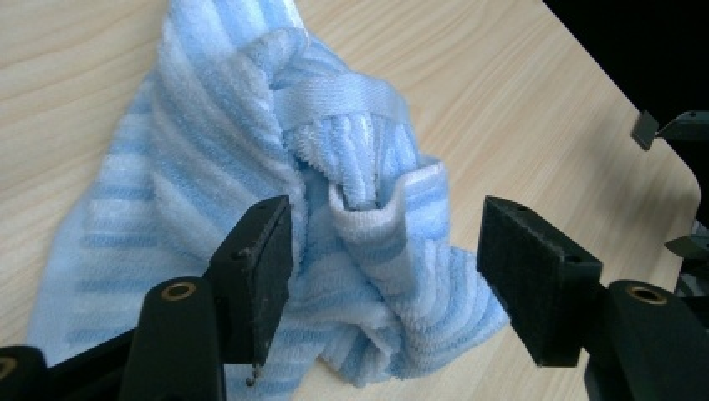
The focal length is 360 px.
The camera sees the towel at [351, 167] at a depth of twelve centimetres.
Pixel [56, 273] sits fourteen centimetres from the camera.
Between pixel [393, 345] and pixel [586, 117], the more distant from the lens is pixel [586, 117].
